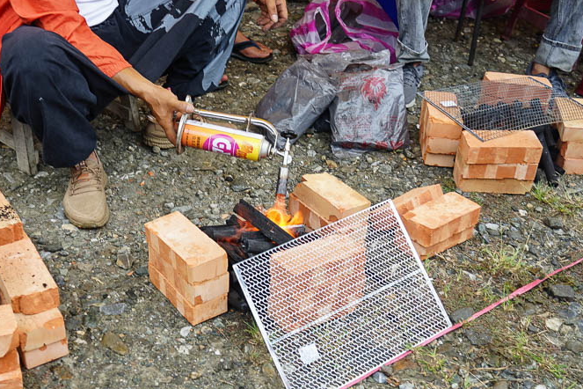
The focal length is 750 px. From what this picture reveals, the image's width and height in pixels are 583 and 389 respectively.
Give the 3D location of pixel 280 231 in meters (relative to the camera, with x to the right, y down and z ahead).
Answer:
(-0.05, 0.14, 2.95)

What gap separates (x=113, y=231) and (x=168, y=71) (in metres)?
0.96

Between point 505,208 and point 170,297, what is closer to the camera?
point 170,297

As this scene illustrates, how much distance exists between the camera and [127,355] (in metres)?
2.67

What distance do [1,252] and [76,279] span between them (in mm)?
429

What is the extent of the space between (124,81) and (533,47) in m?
3.53

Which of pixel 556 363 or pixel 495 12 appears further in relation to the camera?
pixel 495 12

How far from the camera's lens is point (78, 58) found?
300 centimetres

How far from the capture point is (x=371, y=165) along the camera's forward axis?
3997 mm

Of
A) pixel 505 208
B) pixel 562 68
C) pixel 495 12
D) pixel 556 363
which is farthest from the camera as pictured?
pixel 495 12

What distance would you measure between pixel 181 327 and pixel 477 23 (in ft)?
10.0

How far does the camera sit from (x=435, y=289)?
3.15 m

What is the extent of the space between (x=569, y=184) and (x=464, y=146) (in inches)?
26.3

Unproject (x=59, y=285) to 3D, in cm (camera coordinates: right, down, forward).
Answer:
(-94, 37, 295)

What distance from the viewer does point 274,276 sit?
8.87 feet

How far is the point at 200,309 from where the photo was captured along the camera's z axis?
9.12 feet

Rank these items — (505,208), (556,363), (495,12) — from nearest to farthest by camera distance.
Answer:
1. (556,363)
2. (505,208)
3. (495,12)

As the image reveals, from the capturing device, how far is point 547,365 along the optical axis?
2.87 m

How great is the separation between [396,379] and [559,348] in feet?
2.29

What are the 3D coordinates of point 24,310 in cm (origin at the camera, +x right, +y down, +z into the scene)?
(-91, 39, 246)

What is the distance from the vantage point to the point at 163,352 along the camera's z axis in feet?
8.87

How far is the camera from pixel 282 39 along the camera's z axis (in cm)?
517

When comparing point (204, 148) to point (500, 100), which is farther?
point (500, 100)
